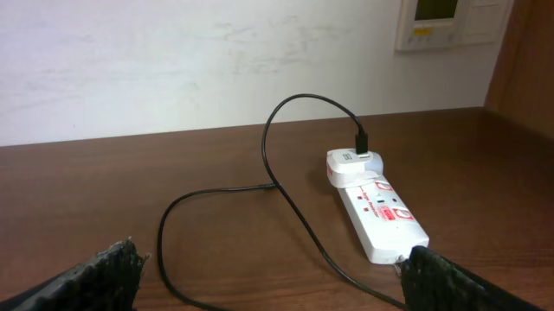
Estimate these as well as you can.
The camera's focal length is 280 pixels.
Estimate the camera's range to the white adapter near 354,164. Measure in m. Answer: Depth: 0.359 metres.
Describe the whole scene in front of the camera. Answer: A white power strip with a white plug-in charger at one end lies on a dark brown wooden surface, and a black cable loops up from the charger and across the surface. Behind it is a white wall with part of a light-coloured panel at the top right. Dark gripper fingers show at the lower left and lower right corners.
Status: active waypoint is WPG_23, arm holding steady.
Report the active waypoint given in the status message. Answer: The active waypoint is WPG_23.
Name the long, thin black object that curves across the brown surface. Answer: A black cable
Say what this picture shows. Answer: It shows a white power strip with a charger and a black cable on a brown wooden surface, seen between two dark gripper fingers.
